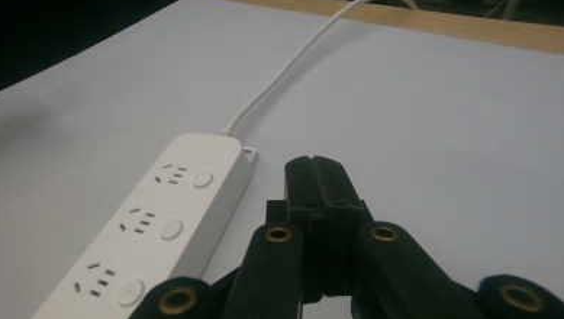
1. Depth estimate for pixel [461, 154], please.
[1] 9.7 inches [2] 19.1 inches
1
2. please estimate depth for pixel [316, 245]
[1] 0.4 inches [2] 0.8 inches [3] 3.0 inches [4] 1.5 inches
3
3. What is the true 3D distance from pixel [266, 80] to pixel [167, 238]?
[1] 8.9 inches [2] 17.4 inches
1
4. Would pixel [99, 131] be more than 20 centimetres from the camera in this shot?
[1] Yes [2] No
1
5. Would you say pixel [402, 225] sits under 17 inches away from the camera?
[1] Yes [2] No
1
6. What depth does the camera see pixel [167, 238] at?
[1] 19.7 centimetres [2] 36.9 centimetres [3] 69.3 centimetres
1
